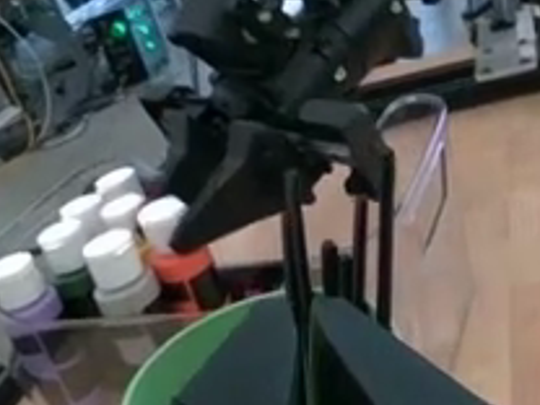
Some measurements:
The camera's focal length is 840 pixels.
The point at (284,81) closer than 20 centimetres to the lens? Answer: No.
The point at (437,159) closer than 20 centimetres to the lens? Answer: No.
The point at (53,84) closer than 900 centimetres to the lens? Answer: Yes.
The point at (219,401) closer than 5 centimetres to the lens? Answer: No.
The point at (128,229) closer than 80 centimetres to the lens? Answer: Yes.
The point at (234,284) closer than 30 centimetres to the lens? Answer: No.
